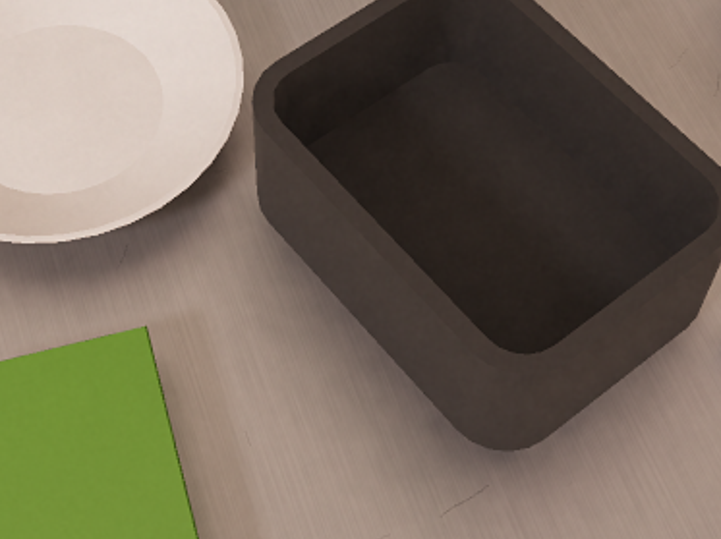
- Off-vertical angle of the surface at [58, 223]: 58°
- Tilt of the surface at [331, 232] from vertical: 0°
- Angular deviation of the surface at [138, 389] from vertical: 90°
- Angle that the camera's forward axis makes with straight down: 30°
